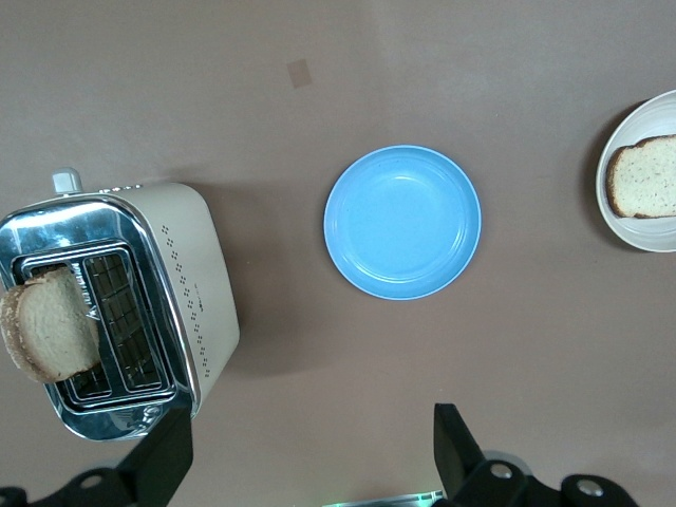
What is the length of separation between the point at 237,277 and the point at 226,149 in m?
0.17

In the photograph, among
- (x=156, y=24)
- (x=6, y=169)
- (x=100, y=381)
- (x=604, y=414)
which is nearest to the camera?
(x=100, y=381)

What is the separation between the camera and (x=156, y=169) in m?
0.53

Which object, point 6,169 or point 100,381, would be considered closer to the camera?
point 100,381

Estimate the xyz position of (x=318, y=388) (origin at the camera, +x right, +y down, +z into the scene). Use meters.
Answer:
(-0.034, 0.193, 0.606)

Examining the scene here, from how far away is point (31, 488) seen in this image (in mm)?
653

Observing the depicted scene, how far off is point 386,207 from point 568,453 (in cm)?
47.9

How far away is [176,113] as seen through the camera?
0.52 meters

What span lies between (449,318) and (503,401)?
160 mm

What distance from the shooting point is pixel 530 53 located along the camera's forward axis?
492mm

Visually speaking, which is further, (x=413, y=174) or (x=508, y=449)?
(x=508, y=449)

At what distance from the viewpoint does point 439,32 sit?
0.49 metres

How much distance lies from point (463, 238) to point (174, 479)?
465 mm

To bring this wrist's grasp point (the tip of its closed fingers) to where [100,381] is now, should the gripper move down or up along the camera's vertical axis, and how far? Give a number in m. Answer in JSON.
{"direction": "down", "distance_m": 0.064}

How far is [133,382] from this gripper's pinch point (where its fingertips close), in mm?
324

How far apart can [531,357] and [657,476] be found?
0.30 meters

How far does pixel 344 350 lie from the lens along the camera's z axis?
1.937 ft

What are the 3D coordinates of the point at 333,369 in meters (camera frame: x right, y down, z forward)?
(-0.012, 0.162, 0.598)

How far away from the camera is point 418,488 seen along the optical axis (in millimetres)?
648

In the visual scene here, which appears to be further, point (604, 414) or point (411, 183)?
point (604, 414)

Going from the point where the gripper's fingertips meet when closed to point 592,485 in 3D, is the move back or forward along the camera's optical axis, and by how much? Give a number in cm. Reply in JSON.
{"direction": "back", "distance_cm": 7.0}

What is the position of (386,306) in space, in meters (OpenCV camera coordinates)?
(0.062, 0.068, 0.573)

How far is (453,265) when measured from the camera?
542 millimetres

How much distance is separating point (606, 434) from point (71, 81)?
35.25 inches

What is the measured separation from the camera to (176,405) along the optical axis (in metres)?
0.41

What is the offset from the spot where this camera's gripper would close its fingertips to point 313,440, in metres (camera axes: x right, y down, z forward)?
(-0.033, 0.220, 0.465)

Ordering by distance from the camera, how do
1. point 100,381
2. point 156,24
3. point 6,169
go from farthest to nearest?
point 6,169 > point 156,24 > point 100,381
